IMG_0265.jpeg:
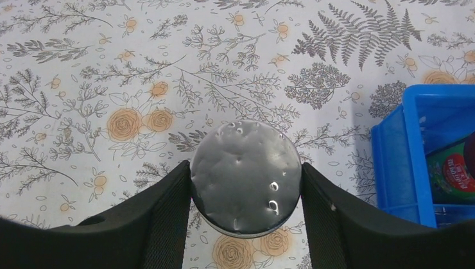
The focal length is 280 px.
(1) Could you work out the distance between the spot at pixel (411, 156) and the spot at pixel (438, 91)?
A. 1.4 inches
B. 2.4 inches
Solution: B.
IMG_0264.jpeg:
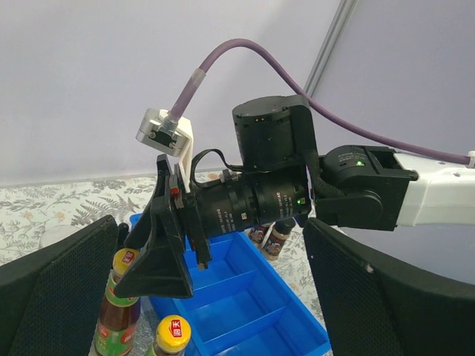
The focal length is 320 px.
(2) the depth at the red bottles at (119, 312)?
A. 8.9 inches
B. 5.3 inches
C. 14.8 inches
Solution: C.
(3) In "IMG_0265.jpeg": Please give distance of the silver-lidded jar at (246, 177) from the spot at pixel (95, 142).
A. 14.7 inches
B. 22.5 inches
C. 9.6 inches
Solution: C.
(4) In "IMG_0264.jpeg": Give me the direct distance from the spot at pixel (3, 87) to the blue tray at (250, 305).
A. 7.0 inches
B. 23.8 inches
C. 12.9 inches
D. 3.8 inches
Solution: B.
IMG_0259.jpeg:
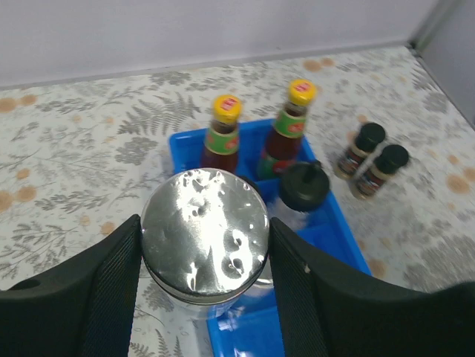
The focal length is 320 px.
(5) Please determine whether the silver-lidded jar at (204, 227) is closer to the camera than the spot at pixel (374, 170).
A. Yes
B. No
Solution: A.
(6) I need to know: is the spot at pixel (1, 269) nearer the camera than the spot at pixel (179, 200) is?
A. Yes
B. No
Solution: B.
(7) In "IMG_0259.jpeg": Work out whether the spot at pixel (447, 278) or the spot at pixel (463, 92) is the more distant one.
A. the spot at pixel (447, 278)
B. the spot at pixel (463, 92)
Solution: B.
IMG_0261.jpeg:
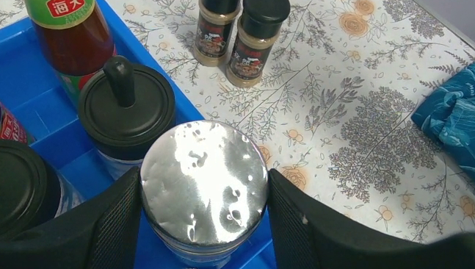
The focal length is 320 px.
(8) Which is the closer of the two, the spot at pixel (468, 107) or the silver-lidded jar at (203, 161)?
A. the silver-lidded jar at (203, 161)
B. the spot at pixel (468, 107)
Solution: A.
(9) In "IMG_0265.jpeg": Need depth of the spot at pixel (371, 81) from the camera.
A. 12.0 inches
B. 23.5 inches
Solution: A.
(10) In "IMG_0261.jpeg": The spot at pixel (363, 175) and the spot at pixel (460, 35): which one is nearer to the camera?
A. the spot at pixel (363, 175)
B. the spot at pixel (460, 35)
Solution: A.
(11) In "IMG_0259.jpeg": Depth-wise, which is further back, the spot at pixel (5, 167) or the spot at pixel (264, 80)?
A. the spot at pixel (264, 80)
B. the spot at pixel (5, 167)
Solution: A.
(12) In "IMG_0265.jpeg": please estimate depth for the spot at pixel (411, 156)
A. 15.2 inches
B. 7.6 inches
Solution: B.
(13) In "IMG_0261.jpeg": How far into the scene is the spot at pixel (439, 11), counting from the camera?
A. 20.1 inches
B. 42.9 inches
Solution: A.
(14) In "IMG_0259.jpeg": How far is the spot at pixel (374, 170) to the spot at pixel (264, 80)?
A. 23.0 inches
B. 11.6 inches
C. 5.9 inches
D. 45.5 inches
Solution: B.
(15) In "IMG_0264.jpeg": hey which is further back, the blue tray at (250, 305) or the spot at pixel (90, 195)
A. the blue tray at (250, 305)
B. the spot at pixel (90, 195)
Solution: B.
